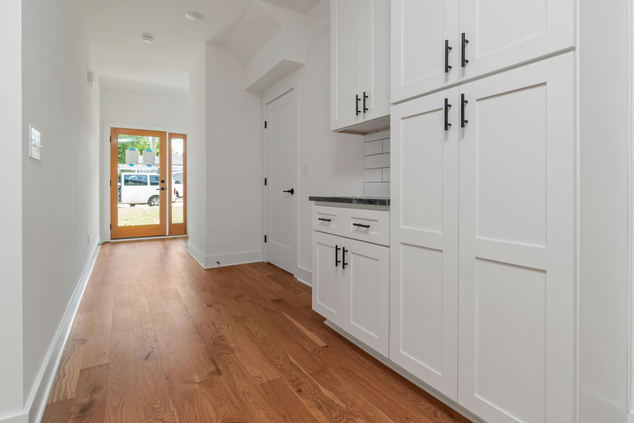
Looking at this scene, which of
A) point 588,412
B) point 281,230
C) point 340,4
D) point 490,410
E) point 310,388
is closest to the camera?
point 588,412

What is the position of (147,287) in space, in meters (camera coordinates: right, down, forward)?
(-1.69, 0.75, 3.16)

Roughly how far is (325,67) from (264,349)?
95.3 inches

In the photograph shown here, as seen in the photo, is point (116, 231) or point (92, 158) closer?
point (92, 158)

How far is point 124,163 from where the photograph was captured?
6078 mm

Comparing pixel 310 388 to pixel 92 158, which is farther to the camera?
pixel 92 158

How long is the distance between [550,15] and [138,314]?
115 inches

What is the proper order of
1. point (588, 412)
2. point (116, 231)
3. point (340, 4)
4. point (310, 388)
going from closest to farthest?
1. point (588, 412)
2. point (310, 388)
3. point (340, 4)
4. point (116, 231)

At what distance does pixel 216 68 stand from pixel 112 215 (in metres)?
3.77

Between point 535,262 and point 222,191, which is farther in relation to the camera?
point 222,191

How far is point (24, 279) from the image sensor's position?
3.95 ft

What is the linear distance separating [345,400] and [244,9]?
352 centimetres

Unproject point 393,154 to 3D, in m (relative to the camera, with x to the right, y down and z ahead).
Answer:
(0.38, -0.28, 1.57)

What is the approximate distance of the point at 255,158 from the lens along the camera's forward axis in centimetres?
426

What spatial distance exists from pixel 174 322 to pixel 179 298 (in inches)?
21.5

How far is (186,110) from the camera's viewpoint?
6566mm

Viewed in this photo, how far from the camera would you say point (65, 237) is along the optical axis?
219 cm

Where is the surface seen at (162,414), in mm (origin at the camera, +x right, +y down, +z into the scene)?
(-655, 860, 1343)

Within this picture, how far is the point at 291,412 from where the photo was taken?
136cm

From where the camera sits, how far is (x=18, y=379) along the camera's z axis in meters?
1.14

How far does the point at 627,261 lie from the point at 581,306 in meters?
0.34

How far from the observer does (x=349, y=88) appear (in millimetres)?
2061

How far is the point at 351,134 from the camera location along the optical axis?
2.66 metres
